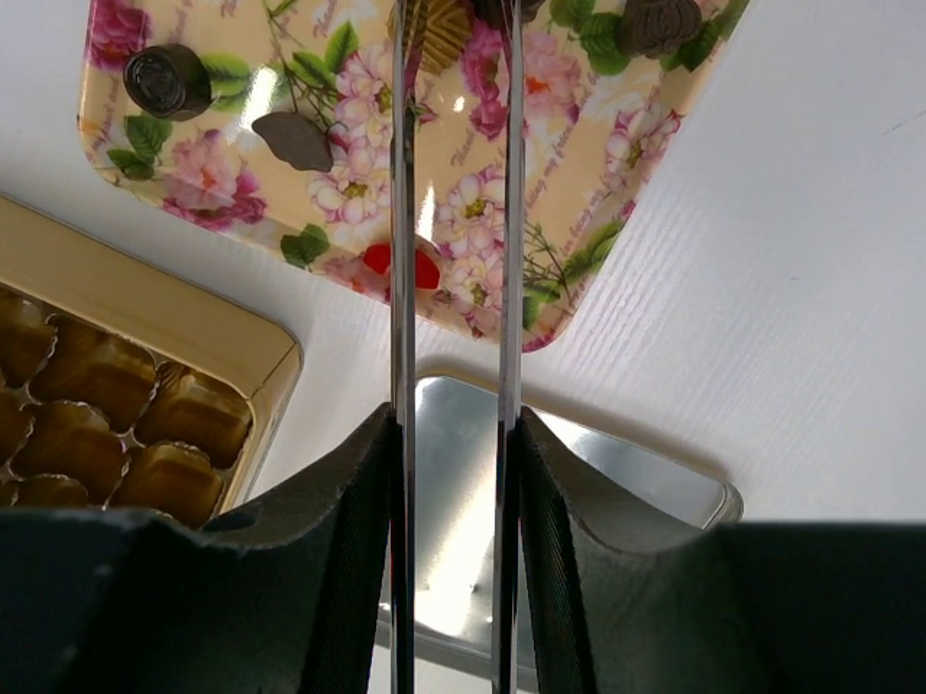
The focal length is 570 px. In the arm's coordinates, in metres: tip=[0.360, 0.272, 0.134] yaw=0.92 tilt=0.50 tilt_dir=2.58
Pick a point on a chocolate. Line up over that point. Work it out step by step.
Chocolate: at (165, 78)
Going straight down, the gripper lands at: (471, 296)
Error right in the picture ≈ -0.114 m
Error up in the picture ≈ 0.088 m
Picture right, in the arm's axes = (cos(yaw), sin(yaw)) = (cos(0.92), sin(0.92)) = (0.606, 0.796)
Picture up, in the arm's axes = (-sin(yaw), cos(yaw)) = (-0.796, 0.606)
Move = error right · picture right + error up · picture up = -0.114 · (0.606, 0.796) + 0.088 · (-0.796, 0.606) = (-0.139, -0.037) m
New position = tip + move = (0.360, 0.272) + (-0.139, -0.037) = (0.221, 0.235) m
Distance to move = √((-0.139)² + (-0.037)²) = 0.144 m
Lined up already (within 0.02 m)? 0.144 ≥ 0.02, so no
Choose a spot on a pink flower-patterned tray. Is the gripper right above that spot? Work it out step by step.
Pink flower-patterned tray: at (605, 112)
Going straight down, the gripper lands at: (471, 296)
Error right in the picture ≈ 0.051 m
Error up in the picture ≈ 0.077 m
Picture right, in the arm's axes = (cos(yaw), sin(yaw)) = (cos(0.92), sin(0.92)) = (0.606, 0.796)
Picture up, in the arm's axes = (-sin(yaw), cos(yaw)) = (-0.796, 0.606)
Move = error right · picture right + error up · picture up = 0.051 · (0.606, 0.796) + 0.077 · (-0.796, 0.606) = (-0.030, 0.087) m
New position = tip + move = (0.360, 0.272) + (-0.030, 0.087) = (0.330, 0.359) m
Distance to move = √((-0.030)² + 0.087²) = 0.092 m
Lined up (within 0.02 m)? 0.092 ≥ 0.02, so no
